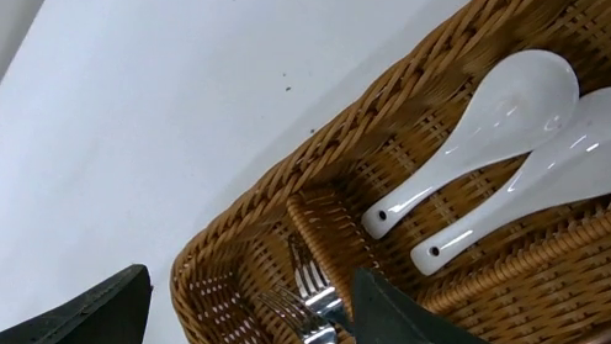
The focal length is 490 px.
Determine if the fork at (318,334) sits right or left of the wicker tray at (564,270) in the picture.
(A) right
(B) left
(B)
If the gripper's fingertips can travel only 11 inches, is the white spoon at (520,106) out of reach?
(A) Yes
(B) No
(B)
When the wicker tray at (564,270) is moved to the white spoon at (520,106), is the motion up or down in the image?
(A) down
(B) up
(B)
